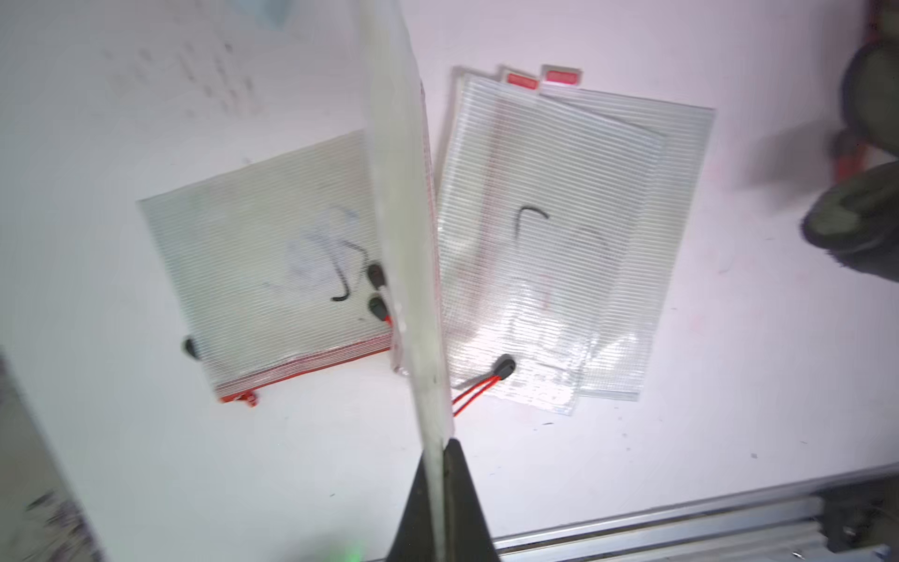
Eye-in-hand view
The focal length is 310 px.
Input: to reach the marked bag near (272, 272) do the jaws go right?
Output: No
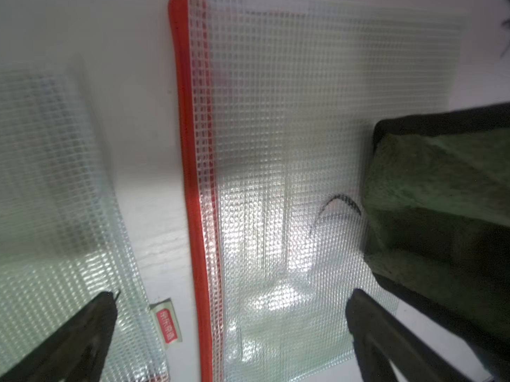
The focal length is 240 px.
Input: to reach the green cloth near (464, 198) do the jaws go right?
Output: Yes
